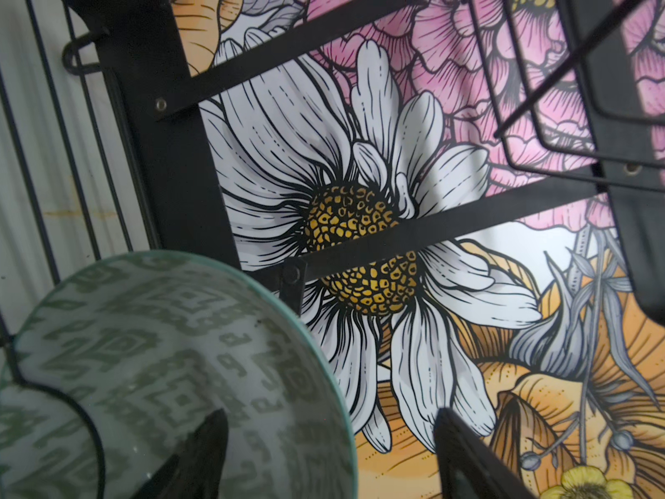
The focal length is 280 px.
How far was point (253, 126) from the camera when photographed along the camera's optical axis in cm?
22.1

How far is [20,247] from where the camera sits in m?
0.100

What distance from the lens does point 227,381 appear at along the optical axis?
12.8cm

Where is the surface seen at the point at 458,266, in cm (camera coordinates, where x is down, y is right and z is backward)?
(1.3, 9.3, -20.6)

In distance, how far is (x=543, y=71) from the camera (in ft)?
0.616

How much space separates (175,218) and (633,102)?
0.203 meters

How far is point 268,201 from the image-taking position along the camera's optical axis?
224mm

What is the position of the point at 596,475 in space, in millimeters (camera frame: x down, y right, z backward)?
(162, 203, -205)

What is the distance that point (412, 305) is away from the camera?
0.214 meters

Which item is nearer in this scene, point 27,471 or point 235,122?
point 27,471

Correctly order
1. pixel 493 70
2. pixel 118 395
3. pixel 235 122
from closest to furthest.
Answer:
pixel 118 395 < pixel 493 70 < pixel 235 122

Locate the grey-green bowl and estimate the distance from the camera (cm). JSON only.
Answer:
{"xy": [178, 367], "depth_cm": 12.7}

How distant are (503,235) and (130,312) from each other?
223 mm

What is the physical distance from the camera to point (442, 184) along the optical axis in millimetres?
203

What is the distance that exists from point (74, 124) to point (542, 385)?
326 millimetres

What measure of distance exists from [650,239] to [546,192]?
38 mm

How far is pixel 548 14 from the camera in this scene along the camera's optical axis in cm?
18.5

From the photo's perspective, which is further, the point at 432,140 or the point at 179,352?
the point at 432,140
